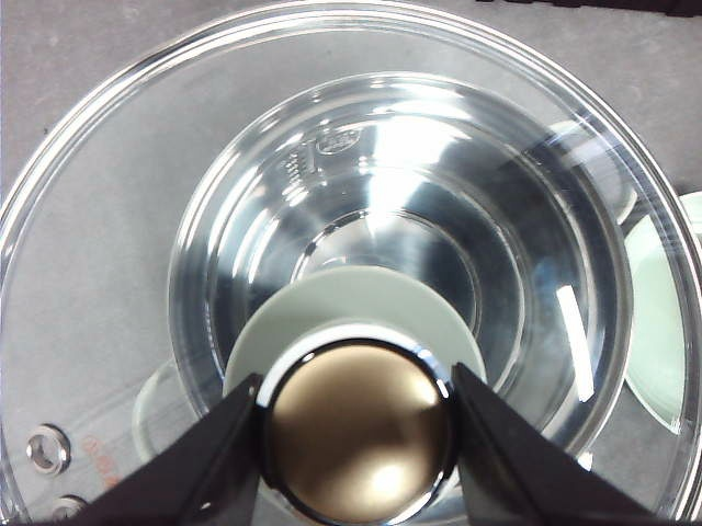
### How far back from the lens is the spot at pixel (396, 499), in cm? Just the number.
7.2

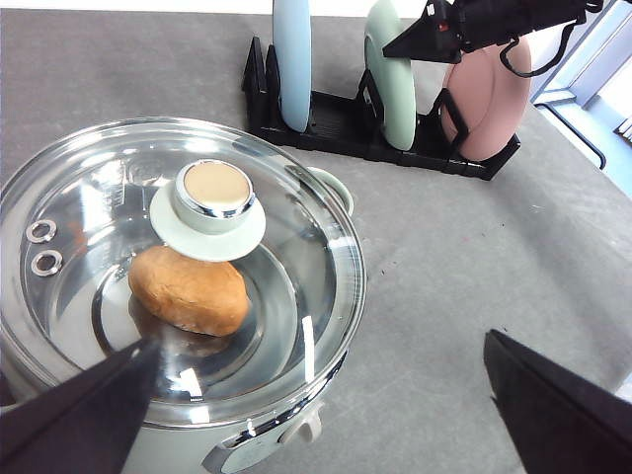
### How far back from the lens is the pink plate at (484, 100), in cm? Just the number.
61.9

